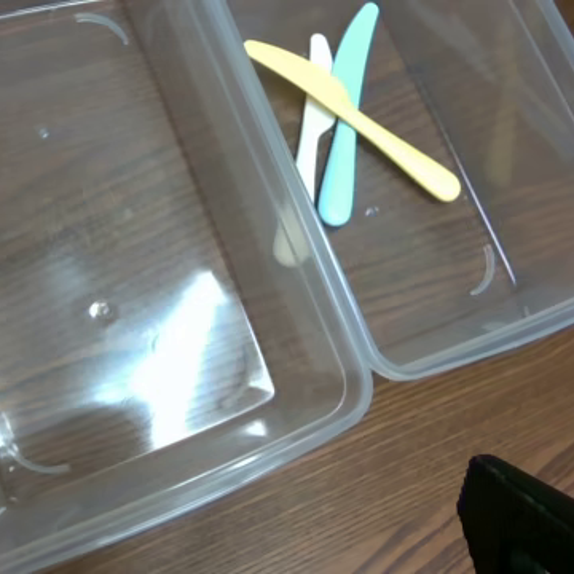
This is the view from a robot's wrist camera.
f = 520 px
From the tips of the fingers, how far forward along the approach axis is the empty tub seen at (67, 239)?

Something like 221 millimetres.

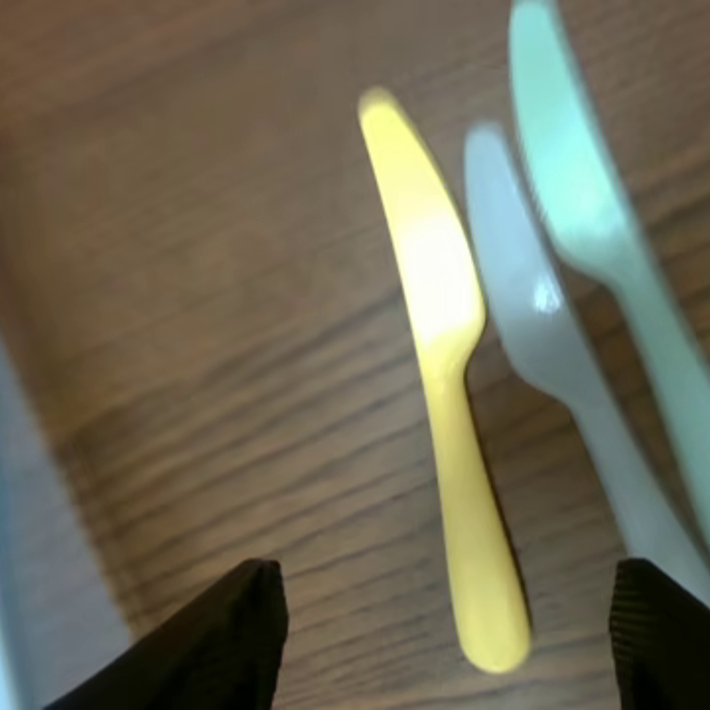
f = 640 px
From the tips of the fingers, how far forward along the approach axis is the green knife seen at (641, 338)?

Something like 95 millimetres.

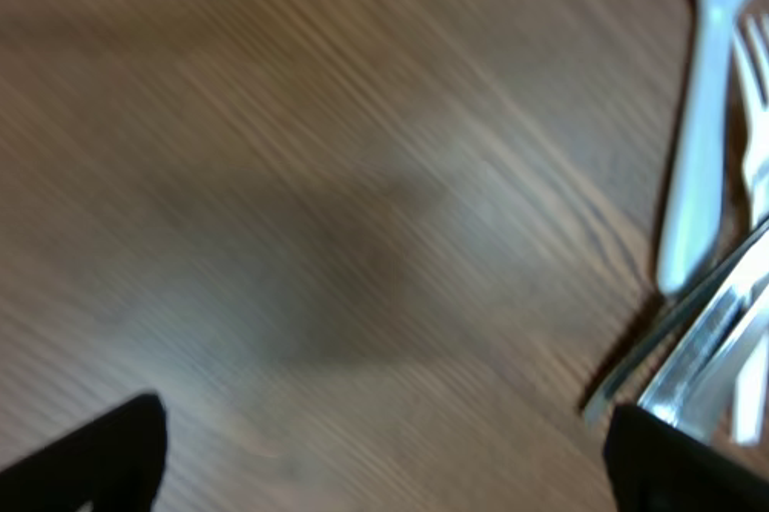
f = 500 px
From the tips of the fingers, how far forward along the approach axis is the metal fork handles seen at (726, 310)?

Something like 92 millimetres.

